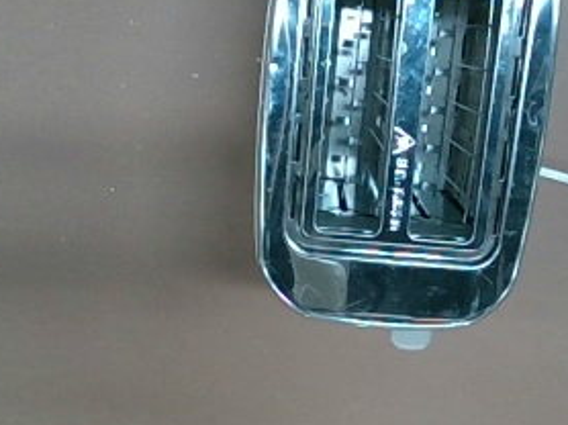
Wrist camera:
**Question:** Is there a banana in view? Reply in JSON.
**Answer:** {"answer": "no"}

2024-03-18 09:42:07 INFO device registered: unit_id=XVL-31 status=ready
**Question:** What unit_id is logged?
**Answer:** XVL-31

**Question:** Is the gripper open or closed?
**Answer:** Can't tell; no gripper visible

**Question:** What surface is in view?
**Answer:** It is a plain brown surface with a few small specks on it.

**Question:** Between the spot at pixel 293,348 and the toaster located at 411,101, how far is it?
**Answer:** The Euclidean distance from the toaster located at 411,101 to the spot at pixel 293,348 measures 0.288 m.

